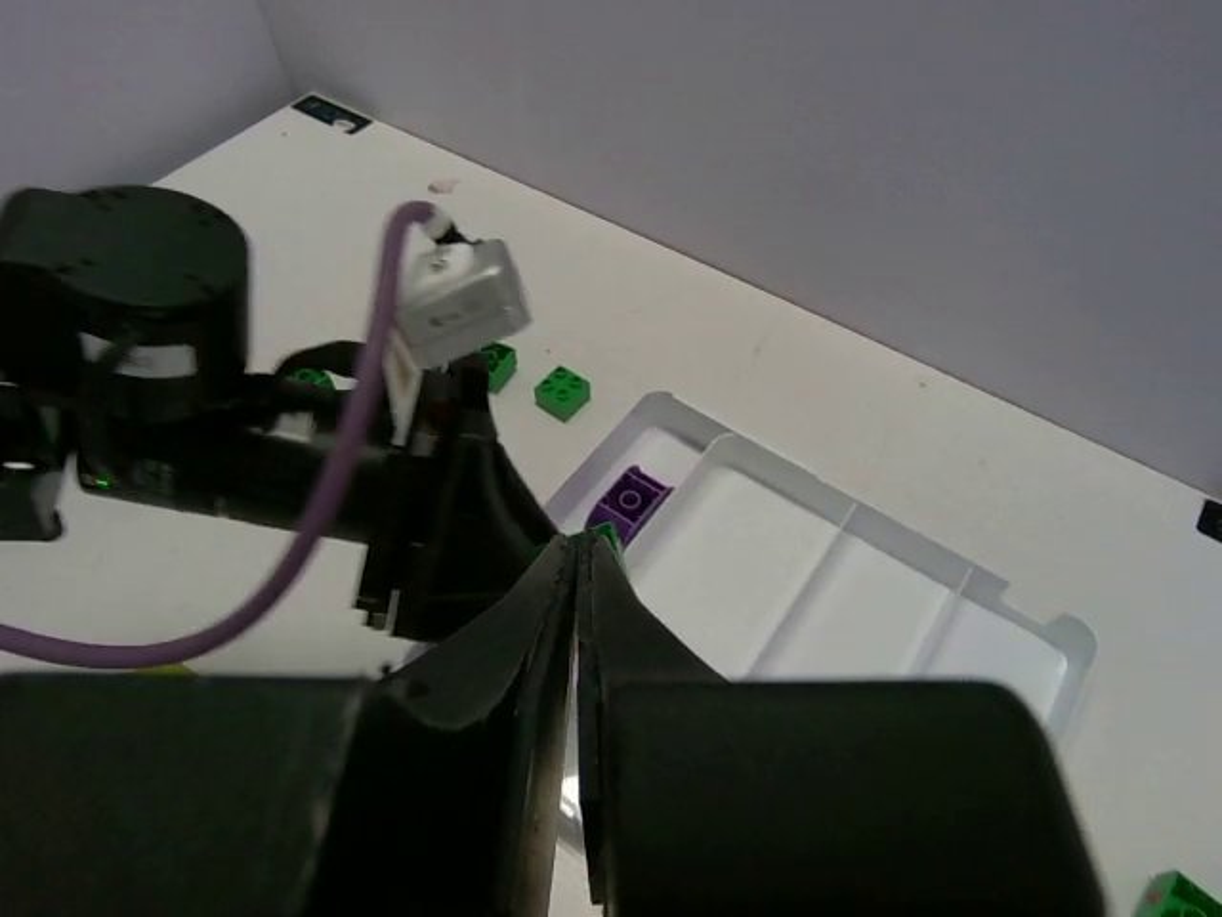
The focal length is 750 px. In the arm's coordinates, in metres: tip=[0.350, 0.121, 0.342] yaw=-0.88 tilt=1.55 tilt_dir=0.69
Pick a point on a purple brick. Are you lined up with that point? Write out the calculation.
Purple brick: pixel (634, 497)
Going straight down, the gripper lands at: (611, 867)
Offset right in the picture ~ 0.015 m
Offset up in the picture ~ 0.211 m
Picture right, in the arm's axes = (cos(yaw), sin(yaw)) = (cos(-0.88), sin(-0.88)) = (0.637, -0.771)
Picture up, in the arm's axes = (-sin(yaw), cos(yaw)) = (0.771, 0.637)
Move = offset right * picture right + offset up * picture up = 0.015 * (0.637, -0.771) + 0.211 * (0.771, 0.637) = (0.172, 0.123) m
Target = tip + move = (0.350, 0.121) + (0.172, 0.123) = (0.522, 0.244) m
Distance to move = sqrt(0.172**2 + 0.123**2) = 0.211 m
Lined up (within 0.02 m)? 0.211 >= 0.02, so no
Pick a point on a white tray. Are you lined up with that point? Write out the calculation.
White tray: pixel (770, 572)
Going straight down, the gripper lands at: (611, 867)
Offset right in the picture ~ 0.105 m
Offset up in the picture ~ 0.176 m
Picture right, in the arm's axes = (cos(yaw), sin(yaw)) = (cos(-0.88), sin(-0.88)) = (0.637, -0.771)
Picture up, in the arm's axes = (-sin(yaw), cos(yaw)) = (0.771, 0.637)
Move = offset right * picture right + offset up * picture up = 0.105 * (0.637, -0.771) + 0.176 * (0.771, 0.637) = (0.203, 0.031) m
Target = tip + move = (0.350, 0.121) + (0.203, 0.031) = (0.553, 0.152) m
Distance to move = sqrt(0.203**2 + 0.031**2) = 0.205 m
Lined up (within 0.02 m)? 0.205 >= 0.02, so no
